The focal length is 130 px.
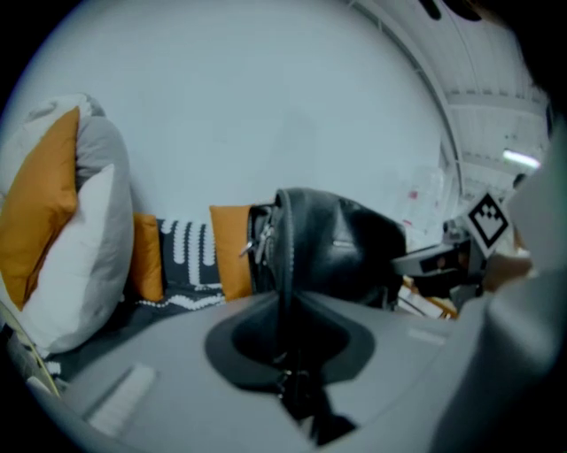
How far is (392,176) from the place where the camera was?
0.842 meters

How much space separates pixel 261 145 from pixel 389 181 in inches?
38.07

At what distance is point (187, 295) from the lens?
0.437 metres

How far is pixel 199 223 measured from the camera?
1.723 ft

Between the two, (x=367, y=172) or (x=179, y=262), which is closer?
(x=179, y=262)

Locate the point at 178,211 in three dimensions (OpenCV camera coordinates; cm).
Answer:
(-45.4, -6.7, 48.3)

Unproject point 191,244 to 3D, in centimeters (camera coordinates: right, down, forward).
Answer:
(-38.9, 7.2, 49.3)

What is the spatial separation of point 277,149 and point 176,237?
0.575 m

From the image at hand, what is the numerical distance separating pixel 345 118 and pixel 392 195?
0.719 meters

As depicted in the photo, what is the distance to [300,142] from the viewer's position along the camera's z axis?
1.829 ft

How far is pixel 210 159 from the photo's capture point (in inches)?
18.27

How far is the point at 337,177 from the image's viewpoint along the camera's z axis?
684 millimetres

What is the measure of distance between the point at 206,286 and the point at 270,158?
0.638 meters

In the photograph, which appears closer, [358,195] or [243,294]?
[243,294]

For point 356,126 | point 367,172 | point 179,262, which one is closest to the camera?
point 179,262

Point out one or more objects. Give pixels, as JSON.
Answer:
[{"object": "backpack", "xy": [328, 248]}]

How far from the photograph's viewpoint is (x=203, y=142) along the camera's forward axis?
1.413ft

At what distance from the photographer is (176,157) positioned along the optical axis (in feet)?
1.344
